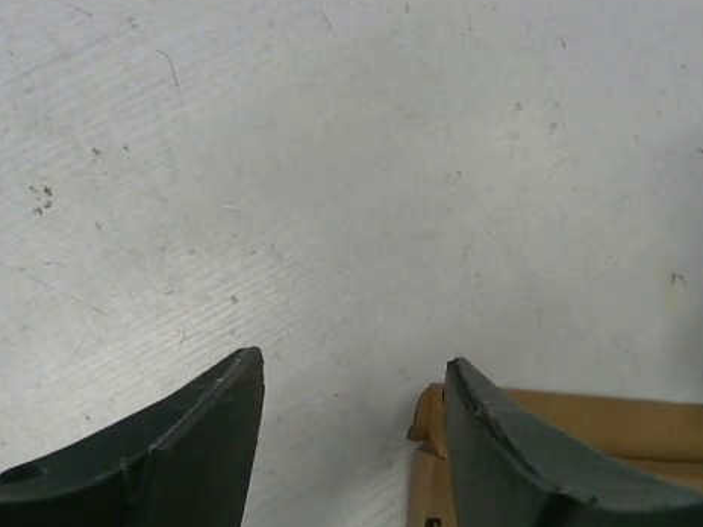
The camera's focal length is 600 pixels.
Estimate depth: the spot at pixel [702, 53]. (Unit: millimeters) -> 271 millimeters
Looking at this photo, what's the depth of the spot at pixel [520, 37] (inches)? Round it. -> 10 inches
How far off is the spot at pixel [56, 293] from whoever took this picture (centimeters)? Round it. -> 23 centimeters
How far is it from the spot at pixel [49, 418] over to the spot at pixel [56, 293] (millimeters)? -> 46 millimeters
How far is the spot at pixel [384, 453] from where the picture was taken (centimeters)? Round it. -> 23 centimeters
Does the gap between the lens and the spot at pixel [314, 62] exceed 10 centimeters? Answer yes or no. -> Yes
